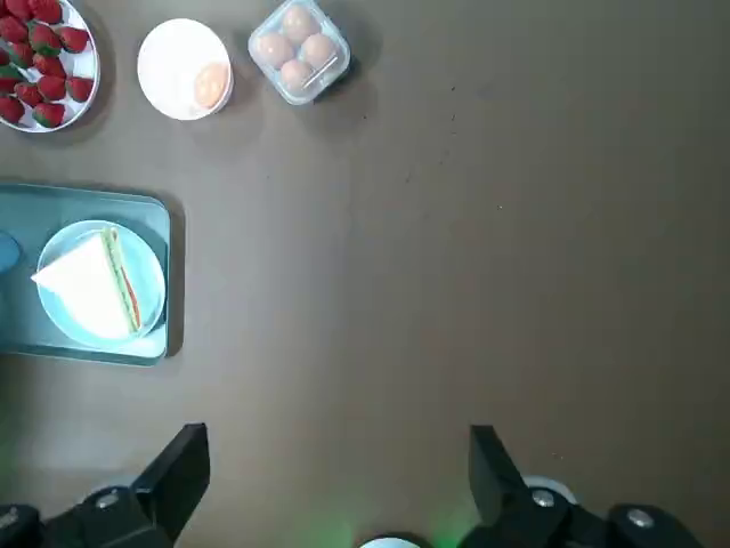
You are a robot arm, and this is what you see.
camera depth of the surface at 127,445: 69.2 centimeters
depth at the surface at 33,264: 64.2 centimeters
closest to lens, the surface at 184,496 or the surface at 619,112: The surface at 184,496
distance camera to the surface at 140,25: 58.2 centimeters
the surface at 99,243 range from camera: 58.0 centimeters
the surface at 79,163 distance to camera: 61.7 centimeters
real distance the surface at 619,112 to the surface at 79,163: 74.1 centimeters
